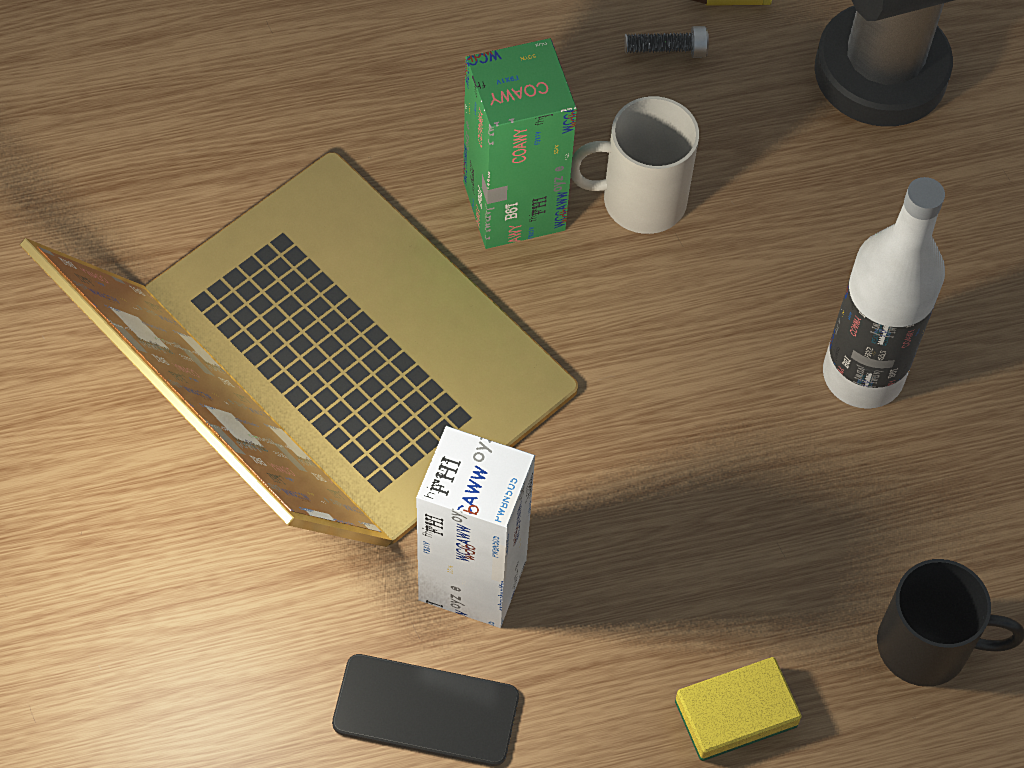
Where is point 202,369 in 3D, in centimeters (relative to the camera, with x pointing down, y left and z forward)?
(-1.3, 27.0, 197.1)

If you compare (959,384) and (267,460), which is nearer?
(267,460)

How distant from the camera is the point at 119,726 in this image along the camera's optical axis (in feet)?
6.220

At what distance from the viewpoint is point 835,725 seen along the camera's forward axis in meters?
1.914

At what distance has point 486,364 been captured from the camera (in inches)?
80.95

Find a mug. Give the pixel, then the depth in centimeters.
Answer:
(639,184), 207.1 centimeters

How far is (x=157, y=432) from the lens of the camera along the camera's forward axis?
6.651 ft

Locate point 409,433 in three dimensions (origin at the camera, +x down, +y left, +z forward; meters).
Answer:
(0.044, 0.092, 2.019)

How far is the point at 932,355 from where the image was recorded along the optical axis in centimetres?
208.8

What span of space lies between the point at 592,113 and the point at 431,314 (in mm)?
282

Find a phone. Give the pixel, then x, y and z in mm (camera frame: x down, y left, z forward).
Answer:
[426,709], at (274, 72, 1902)

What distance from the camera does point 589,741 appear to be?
190.1 cm

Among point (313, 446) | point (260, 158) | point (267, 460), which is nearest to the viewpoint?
point (267, 460)

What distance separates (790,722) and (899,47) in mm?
664

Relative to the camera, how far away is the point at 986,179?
218.2 cm

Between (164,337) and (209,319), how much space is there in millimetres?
109

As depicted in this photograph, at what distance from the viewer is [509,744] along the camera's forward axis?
1.898 metres

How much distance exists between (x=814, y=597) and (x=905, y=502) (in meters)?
0.127

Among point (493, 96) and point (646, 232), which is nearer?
point (493, 96)
